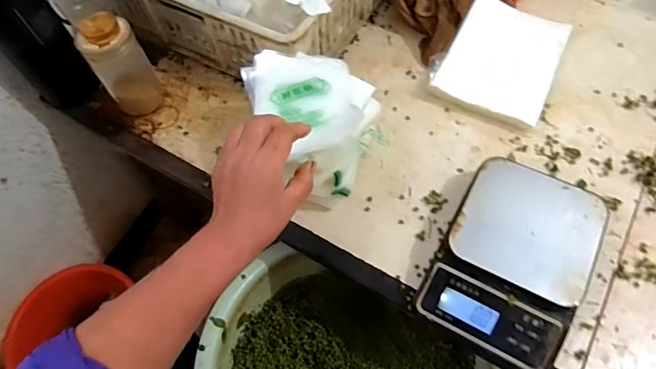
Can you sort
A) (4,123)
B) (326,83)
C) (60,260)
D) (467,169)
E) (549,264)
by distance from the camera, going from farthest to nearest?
(60,260) > (4,123) > (467,169) > (326,83) > (549,264)

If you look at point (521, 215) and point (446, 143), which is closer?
point (521, 215)

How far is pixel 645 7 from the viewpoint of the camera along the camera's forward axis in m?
0.707

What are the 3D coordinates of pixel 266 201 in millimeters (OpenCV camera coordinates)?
(-54, 16, 377)

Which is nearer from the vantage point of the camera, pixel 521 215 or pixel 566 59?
pixel 521 215

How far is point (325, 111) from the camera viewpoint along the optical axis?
49.5 cm

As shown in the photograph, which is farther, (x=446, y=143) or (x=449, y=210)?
(x=446, y=143)

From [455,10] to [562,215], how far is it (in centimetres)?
33.9

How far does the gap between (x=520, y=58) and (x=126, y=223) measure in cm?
86.2

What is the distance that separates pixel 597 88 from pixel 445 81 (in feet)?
0.756

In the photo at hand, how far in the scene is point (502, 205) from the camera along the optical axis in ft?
1.587

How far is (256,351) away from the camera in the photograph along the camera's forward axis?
589 millimetres

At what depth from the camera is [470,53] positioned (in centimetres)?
63.6

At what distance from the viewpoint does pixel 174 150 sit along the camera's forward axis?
0.617 m

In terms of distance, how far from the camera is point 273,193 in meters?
0.379

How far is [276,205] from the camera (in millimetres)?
383

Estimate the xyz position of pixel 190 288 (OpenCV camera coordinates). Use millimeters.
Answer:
(-112, 85, 349)

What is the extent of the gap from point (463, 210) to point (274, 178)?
0.763 ft

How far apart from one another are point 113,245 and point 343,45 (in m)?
0.687

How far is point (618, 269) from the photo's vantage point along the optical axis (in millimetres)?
495

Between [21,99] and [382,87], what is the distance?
1.774ft

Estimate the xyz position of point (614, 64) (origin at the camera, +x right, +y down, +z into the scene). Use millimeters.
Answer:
(433, -181, 652)

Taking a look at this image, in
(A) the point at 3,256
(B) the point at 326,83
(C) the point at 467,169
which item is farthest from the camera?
(A) the point at 3,256
